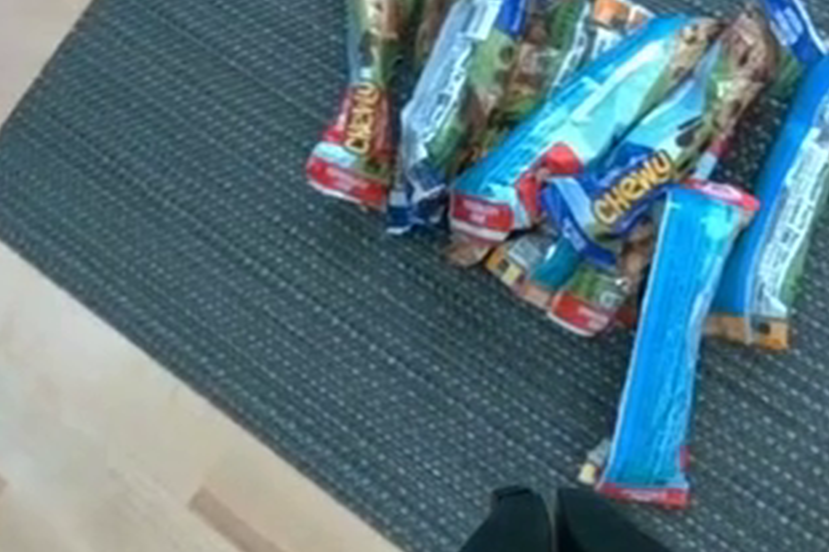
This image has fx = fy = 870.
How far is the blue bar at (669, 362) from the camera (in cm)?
32.7
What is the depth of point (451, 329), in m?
0.372
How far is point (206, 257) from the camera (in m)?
0.402
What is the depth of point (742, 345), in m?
0.347
